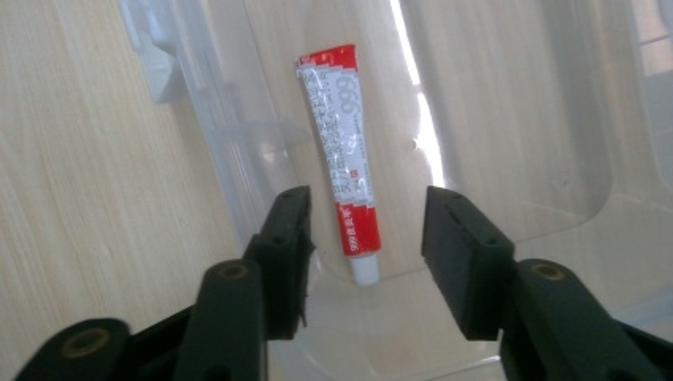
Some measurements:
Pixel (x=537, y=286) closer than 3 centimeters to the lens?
No.
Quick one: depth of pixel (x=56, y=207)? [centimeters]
Approximately 20.6 centimeters.
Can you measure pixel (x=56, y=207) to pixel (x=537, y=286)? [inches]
Approximately 9.9 inches.
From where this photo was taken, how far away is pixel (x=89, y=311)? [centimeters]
Approximately 21.4 centimeters.
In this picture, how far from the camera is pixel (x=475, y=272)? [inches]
Approximately 2.9 inches.
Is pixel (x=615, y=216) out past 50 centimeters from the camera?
No.
